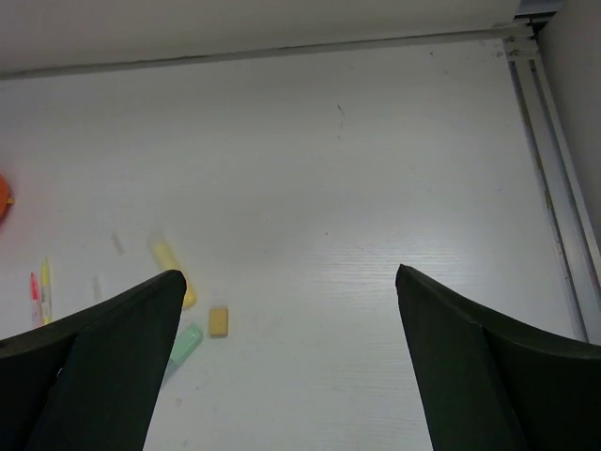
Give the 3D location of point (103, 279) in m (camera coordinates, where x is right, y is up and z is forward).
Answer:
(-0.278, -0.072, 0.516)

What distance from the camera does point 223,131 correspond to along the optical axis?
1.922ft

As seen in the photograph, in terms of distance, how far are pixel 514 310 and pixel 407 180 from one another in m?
0.213

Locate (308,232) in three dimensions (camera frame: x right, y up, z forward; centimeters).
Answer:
(0.8, -0.6, 50.9)

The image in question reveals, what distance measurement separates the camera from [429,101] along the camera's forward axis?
1.858ft

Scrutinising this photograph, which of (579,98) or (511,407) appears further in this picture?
(579,98)

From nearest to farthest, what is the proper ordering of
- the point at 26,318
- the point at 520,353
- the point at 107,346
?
the point at 520,353
the point at 107,346
the point at 26,318

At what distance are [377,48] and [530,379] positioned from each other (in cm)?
64.8

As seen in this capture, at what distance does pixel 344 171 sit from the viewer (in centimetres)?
53.7

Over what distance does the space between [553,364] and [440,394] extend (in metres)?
0.053

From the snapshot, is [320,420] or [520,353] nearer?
[520,353]

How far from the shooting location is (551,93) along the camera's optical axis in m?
0.583

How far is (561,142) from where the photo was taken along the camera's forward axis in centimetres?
52.5

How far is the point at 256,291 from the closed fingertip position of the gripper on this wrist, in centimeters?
34.7

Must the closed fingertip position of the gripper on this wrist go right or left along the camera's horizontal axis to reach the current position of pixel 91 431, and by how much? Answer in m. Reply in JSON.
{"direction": "left", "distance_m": 0.044}

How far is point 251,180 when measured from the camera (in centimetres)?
54.8

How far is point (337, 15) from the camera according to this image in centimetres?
59.2

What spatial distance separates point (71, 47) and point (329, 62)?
459 mm

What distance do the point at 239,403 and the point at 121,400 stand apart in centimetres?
37.8

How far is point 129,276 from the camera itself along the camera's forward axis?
513 mm

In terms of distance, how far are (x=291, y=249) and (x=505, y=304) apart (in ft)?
0.904

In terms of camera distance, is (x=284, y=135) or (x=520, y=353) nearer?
(x=520, y=353)

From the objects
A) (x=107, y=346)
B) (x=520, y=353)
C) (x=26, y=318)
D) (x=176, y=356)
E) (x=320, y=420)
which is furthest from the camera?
(x=26, y=318)

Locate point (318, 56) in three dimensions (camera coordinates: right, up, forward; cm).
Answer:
(2.8, 28.8, 62.1)

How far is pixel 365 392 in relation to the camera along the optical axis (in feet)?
1.408

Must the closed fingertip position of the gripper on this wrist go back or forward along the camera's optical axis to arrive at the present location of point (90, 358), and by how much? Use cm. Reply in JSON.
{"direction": "back", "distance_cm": 6.5}

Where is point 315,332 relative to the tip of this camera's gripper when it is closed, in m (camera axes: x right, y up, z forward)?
(0.021, -0.110, 0.311)
